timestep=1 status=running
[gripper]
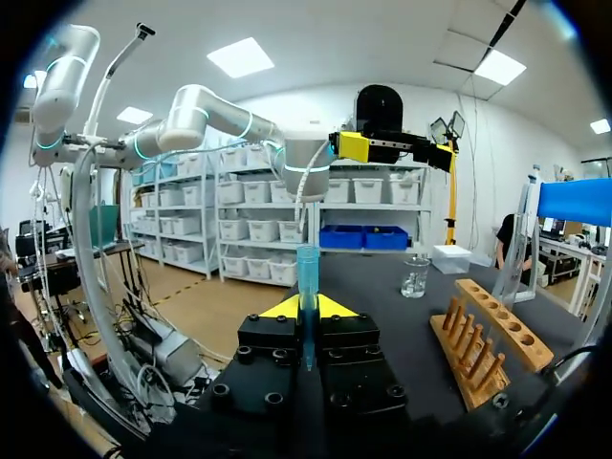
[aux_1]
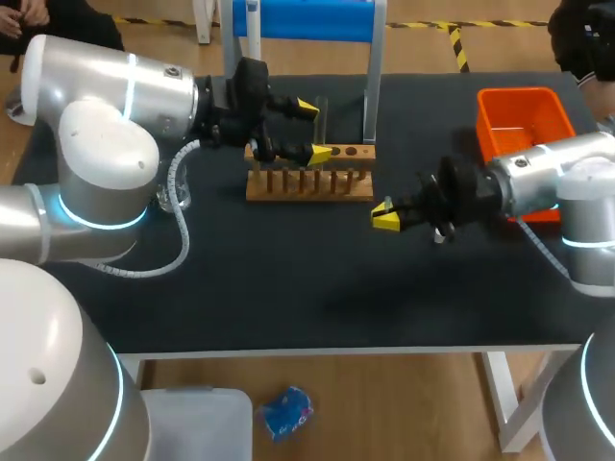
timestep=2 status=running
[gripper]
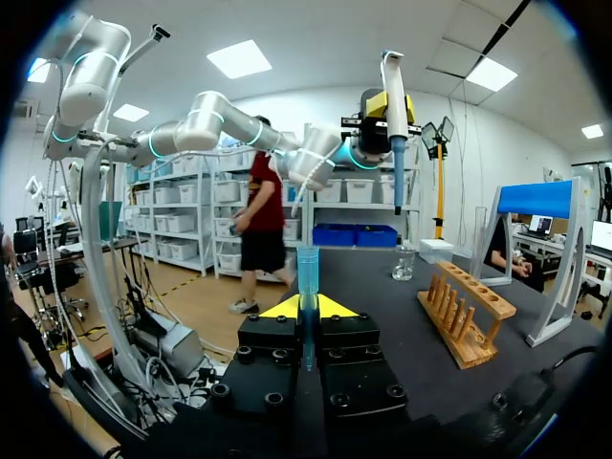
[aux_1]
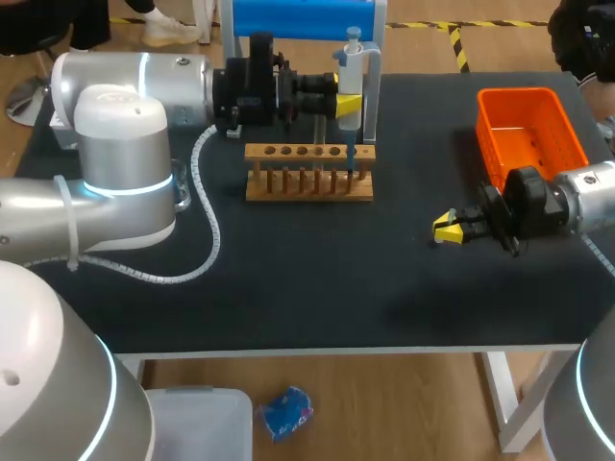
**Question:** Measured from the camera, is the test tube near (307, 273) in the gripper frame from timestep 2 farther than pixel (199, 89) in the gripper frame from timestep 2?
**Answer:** no

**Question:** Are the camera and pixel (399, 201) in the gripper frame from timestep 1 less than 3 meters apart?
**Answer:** yes

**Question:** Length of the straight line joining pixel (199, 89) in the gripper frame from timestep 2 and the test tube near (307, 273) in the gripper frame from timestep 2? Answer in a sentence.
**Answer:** The test tube near (307, 273) in the gripper frame from timestep 2 lies at a distance from pixel (199, 89) in the gripper frame from timestep 2 of about 3.31 meters.

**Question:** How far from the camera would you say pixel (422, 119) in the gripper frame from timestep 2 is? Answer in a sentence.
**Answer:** By my estimate, pixel (422, 119) in the gripper frame from timestep 2 is 2.18 meters from the camera.

